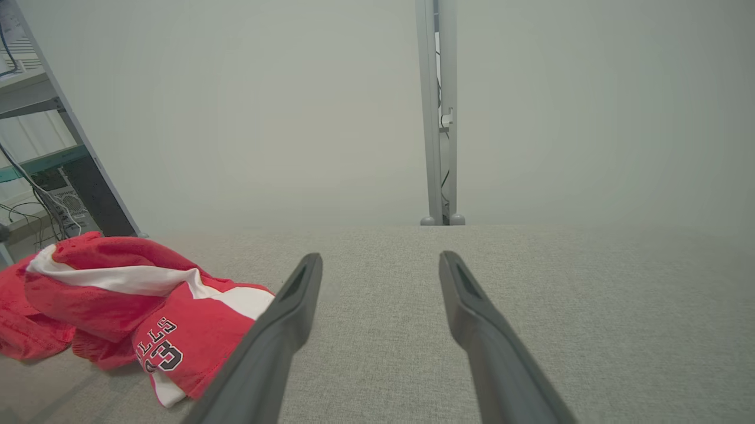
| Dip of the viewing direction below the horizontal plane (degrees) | 22° |
